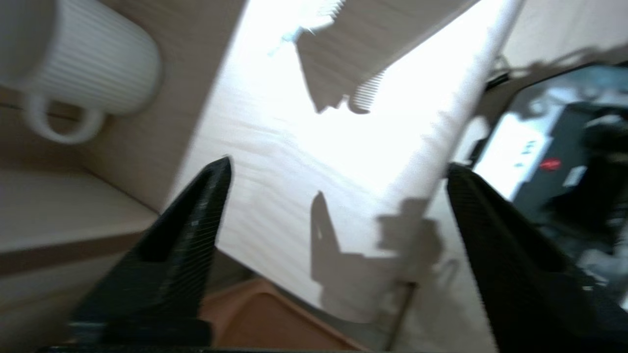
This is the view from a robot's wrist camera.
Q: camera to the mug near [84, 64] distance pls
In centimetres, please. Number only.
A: 24.3
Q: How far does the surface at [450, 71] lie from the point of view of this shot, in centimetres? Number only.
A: 23.6
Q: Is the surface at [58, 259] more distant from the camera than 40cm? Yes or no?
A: No.
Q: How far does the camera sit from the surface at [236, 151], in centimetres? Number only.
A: 28.6
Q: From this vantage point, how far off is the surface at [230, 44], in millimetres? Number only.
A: 290
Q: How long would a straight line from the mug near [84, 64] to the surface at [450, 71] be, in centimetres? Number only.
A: 27.7
